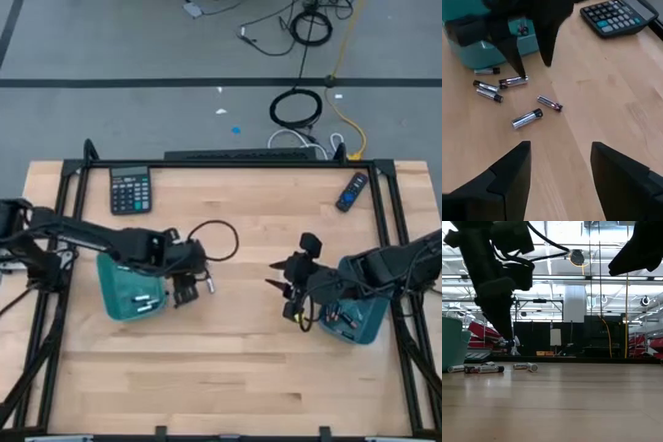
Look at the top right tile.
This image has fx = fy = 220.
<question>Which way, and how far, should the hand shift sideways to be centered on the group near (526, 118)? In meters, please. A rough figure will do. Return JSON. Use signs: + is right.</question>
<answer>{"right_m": -0.03}</answer>
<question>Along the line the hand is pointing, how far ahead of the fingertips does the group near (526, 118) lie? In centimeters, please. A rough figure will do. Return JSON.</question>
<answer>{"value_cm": 20}</answer>
